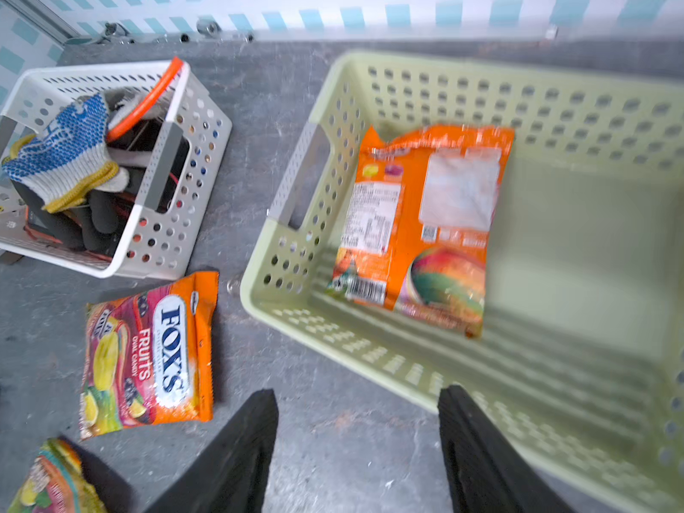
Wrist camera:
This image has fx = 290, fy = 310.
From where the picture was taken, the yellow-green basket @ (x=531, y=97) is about 19.7 cm away.
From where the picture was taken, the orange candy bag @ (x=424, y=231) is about 23.4 cm away.
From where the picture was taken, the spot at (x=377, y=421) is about 24.5 cm away.
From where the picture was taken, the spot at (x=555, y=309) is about 21.5 cm away.
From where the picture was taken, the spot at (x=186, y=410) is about 28.9 cm away.
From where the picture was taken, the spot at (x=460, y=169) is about 23.8 cm away.
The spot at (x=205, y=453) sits 7.0 cm from the camera.
